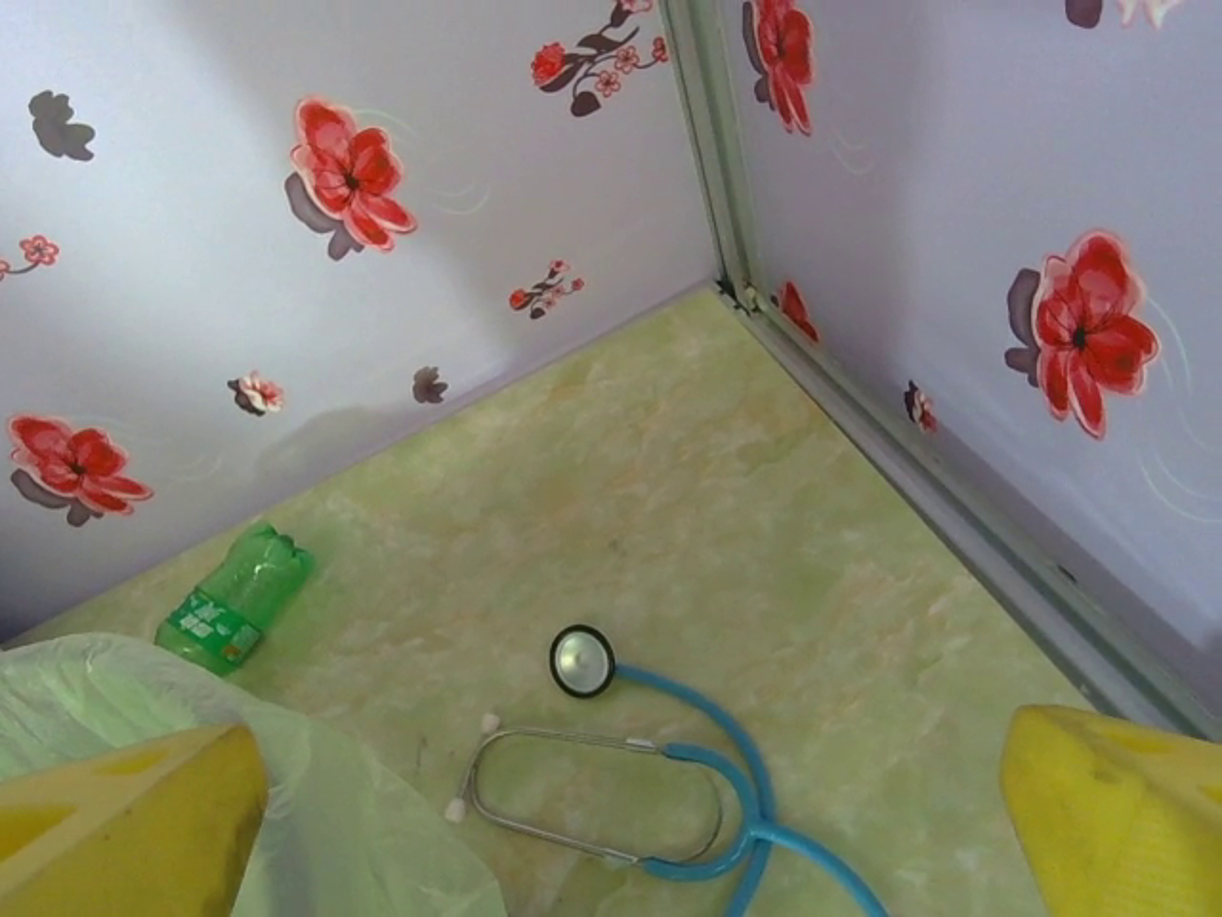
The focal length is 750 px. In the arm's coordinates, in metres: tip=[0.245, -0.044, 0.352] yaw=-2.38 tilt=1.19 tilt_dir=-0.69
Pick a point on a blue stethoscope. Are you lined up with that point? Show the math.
Blue stethoscope: pixel (762, 831)
Going straight down, the gripper lands: below the picture
Error right in the picture ~ -0.025 m
Error up in the picture ~ 0.078 m
Picture right, in the arm's axes = (cos(yaw), sin(yaw)) = (cos(-2.38), sin(-2.38)) = (-0.724, -0.690)
Picture up, in the arm's axes = (-sin(yaw), cos(yaw)) = (0.690, -0.724)
Move = error right * picture right + error up * picture up = -0.025 * (-0.724, -0.690) + 0.078 * (0.690, -0.724) = (0.072, -0.039) m
Goal = tip + move = (0.245, -0.044) + (0.072, -0.039) = (0.317, -0.083) m
Distance to move = sqrt(0.072**2 + (-0.039)**2) = 0.082 m
Lined up (within 0.02 m)? 0.082 >= 0.02, so no
